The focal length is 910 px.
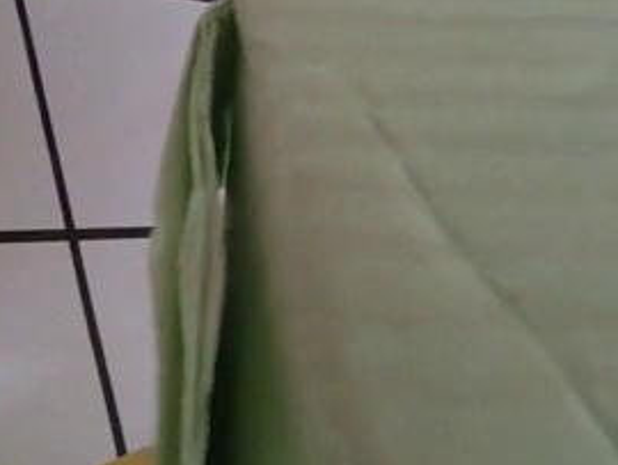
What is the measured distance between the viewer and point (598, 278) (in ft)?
0.239

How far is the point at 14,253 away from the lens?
0.256 meters

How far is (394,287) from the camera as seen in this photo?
70mm

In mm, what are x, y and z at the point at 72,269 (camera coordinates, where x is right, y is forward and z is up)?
(-71, 268, -11)

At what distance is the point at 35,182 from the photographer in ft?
0.883

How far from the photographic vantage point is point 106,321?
0.884 feet

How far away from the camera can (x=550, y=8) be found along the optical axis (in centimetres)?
8.8

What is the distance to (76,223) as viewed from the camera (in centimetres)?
27.5

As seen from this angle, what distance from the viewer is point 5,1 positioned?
287mm

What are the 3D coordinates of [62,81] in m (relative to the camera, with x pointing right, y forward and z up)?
(-0.082, 0.292, 0.050)

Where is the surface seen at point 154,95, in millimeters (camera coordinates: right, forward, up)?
(-55, 319, 49)

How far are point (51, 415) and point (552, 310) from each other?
0.658 feet

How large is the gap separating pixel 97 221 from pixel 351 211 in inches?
8.66

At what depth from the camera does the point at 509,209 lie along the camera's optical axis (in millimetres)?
75
